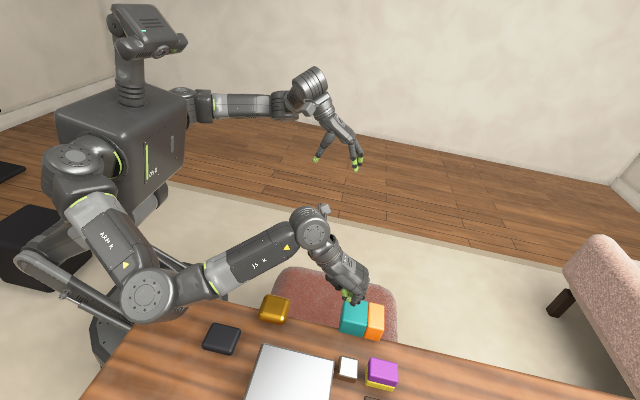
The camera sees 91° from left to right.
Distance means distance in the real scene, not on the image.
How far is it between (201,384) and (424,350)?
1.635ft

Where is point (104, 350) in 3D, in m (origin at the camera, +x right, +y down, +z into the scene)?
(-0.784, 0.548, 1.138)

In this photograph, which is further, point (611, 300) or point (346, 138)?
point (611, 300)

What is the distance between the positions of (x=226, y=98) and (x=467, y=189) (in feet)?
8.654

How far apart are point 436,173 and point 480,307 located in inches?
64.08

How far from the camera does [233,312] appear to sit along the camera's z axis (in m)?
0.750

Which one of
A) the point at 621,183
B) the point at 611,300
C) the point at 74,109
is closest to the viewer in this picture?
the point at 74,109

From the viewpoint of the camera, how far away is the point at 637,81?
9.651ft

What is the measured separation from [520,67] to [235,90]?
2995 mm

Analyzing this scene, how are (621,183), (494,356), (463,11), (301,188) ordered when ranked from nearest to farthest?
1. (494,356)
2. (301,188)
3. (463,11)
4. (621,183)

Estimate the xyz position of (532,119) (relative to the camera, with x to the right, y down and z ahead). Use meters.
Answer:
(2.231, -0.845, 3.283)

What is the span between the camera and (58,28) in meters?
2.963

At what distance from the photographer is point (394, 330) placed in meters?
1.332

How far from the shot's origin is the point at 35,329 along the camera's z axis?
4.524ft

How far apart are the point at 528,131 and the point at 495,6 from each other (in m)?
1.322

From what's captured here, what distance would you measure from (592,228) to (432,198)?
143.1 cm

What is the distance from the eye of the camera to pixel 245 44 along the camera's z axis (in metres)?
3.342

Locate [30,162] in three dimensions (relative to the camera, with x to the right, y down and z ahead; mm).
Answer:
(-2184, -283, 2360)

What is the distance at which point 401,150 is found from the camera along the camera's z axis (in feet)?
11.474

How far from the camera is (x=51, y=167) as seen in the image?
59.6 cm

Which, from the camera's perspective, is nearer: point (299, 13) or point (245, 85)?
point (299, 13)

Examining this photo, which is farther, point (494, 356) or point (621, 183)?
point (621, 183)

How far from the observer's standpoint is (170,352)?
2.150 feet
